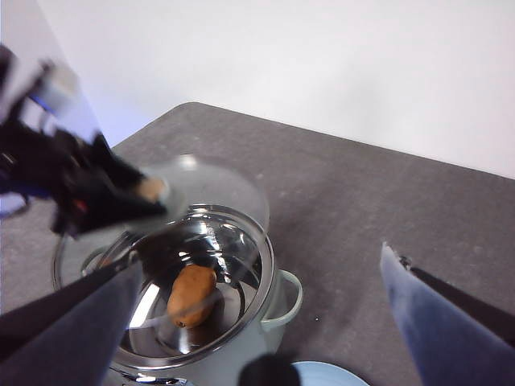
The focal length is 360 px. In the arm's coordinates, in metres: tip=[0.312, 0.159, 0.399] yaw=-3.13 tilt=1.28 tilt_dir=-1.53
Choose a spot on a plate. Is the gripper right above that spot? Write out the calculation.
Plate: at (315, 373)
Where the gripper would land: below the image
Error right in the image ≈ 0.036 m
Error up in the image ≈ 0.128 m
Image right, in the arm's axes = (cos(yaw), sin(yaw)) = (cos(-3.13), sin(-3.13)) = (-1.000, -0.012)
Image up, in the arm's axes = (-sin(yaw), cos(yaw)) = (0.012, -1.000)
Move = error right × image right + error up × image up = 0.036 × (-1.000, -0.012) + 0.128 × (0.012, -1.000) = (-0.034, -0.128) m
Goal = tip + move = (0.312, 0.159) + (-0.034, -0.128) = (0.278, 0.031) m
Length of the move = √((-0.034)² + (-0.128)²) = 0.132 m
Lined up (within 0.02 m)? 0.132 ≥ 0.02, so no
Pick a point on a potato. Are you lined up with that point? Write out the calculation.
Potato: at (195, 281)
Where the gripper would land: below the image
Error right in the image ≈ -0.111 m
Error up in the image ≈ 0.212 m
Image right, in the arm's axes = (cos(yaw), sin(yaw)) = (cos(-3.13), sin(-3.13)) = (-1.000, -0.012)
Image up, in the arm's axes = (-sin(yaw), cos(yaw)) = (0.012, -1.000)
Move = error right × image right + error up × image up = -0.111 × (-1.000, -0.012) + 0.212 × (0.012, -1.000) = (0.114, -0.211) m
Goal = tip + move = (0.312, 0.159) + (0.114, -0.211) = (0.426, -0.052) m
Length of the move = √(0.114² + (-0.211)²) = 0.240 m
Lined up (within 0.02 m)? 0.240 ≥ 0.02, so no
